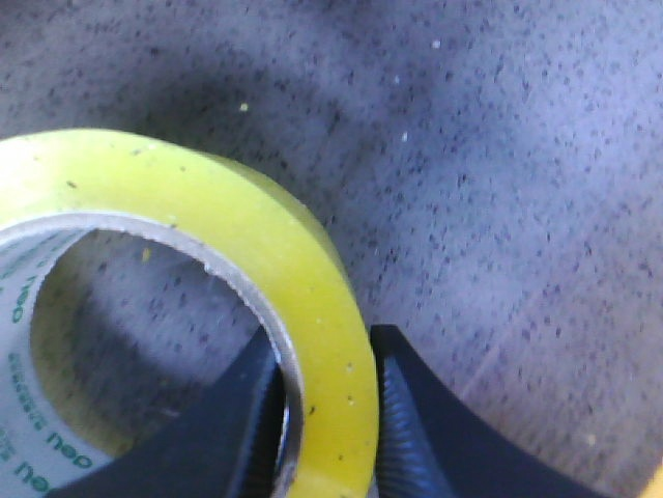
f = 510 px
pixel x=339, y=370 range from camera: 3.8 in.
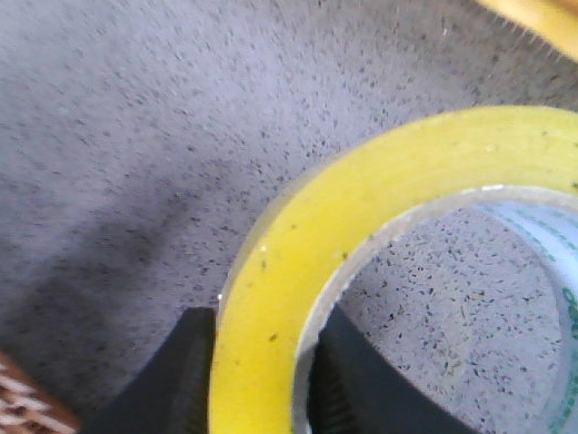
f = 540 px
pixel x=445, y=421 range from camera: 2.8 in.
